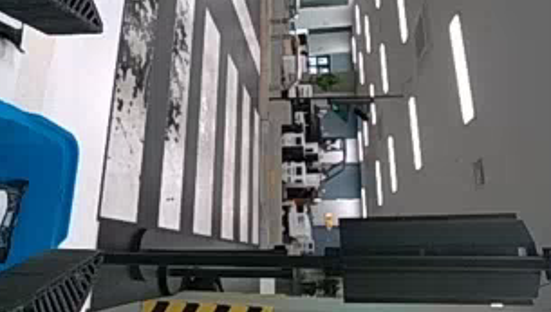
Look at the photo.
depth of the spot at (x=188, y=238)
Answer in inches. The depth is 127.0 inches.
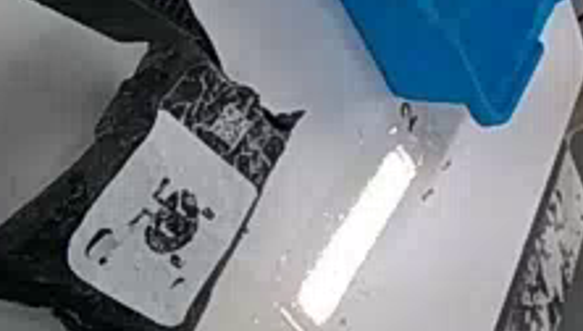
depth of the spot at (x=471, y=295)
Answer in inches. The depth is 16.9 inches.
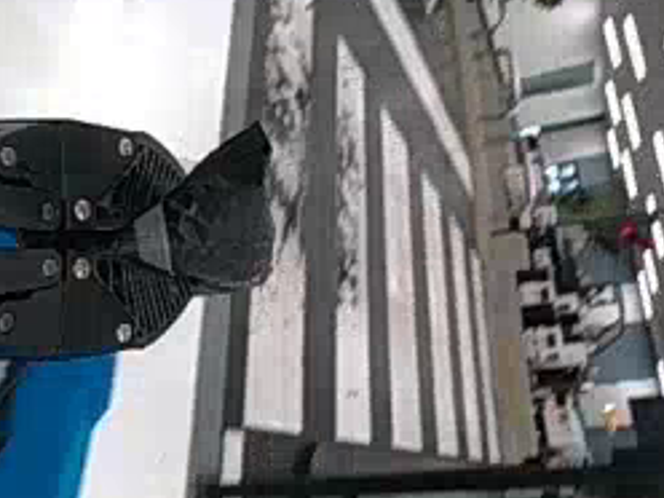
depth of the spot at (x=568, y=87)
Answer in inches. The depth is 367.3 inches.
